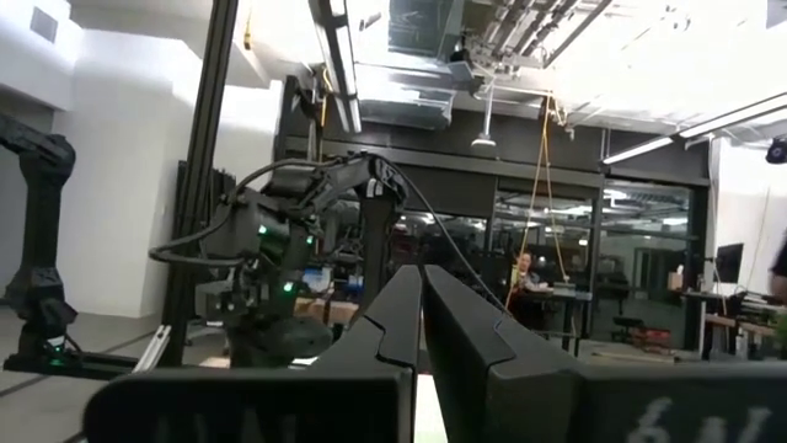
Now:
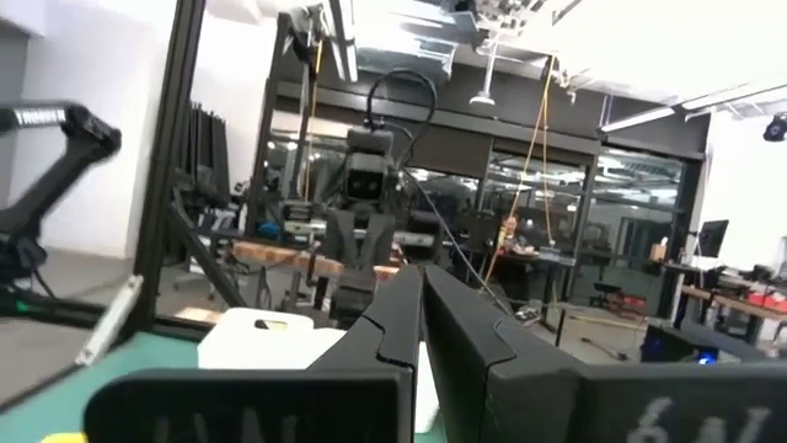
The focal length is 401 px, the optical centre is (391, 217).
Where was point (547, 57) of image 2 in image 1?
[543, 97]
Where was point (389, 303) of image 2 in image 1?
on the gripper
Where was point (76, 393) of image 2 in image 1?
hidden
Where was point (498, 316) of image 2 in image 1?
on the gripper
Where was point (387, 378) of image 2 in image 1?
on the gripper
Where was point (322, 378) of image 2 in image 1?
on the gripper
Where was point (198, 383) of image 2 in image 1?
on the gripper
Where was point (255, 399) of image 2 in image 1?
on the gripper
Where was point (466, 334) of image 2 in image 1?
on the gripper
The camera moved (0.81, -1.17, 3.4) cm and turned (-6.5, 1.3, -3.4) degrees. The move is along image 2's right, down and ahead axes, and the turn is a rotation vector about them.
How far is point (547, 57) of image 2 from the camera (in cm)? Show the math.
Match in image 1: (543, 97)
Lens distortion: small
Corrected for the turn = (543, 97) rotated by (6.5, -1.3, 3.4) degrees = (547, 56)
Shift in y = 56 - 57 = -1 px, too small to triangulate
Estimated depth ≈ 433.5 cm
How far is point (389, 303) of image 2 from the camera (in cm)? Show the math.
Match in image 1: it moves with the camera, so can't triangulate
Estimated depth ≈ 8.2 cm
